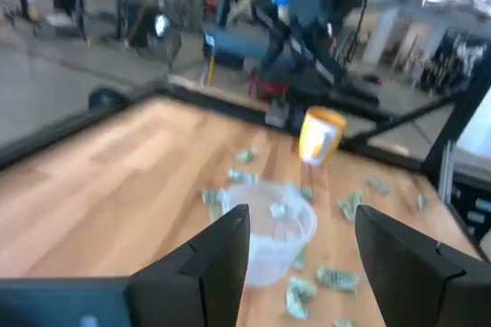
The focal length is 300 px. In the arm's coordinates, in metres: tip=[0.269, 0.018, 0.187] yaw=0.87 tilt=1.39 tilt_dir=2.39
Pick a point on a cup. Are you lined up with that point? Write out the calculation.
Cup: at (315, 142)
Spot straight below the gripper: below the image
Offset right in the image ≈ 0.100 m
Offset up in the image ≈ 0.388 m
Image right, in the arm's axes = (cos(yaw), sin(yaw)) = (cos(0.87), sin(0.87)) = (0.645, 0.764)
Image up, in the arm's axes = (-sin(yaw), cos(yaw)) = (-0.764, 0.645)
Move = offset right * image right + offset up * image up = 0.100 * (0.645, 0.764) + 0.388 * (-0.764, 0.645) = (-0.232, 0.327) m
New position = tip + move = (0.269, 0.018) + (-0.232, 0.327) = (0.037, 0.345) m
Distance to move = sqrt((-0.232)^2 + 0.327^2) = 0.401 m
Lined up (within 0.02 m)? 0.401 >= 0.02, so no
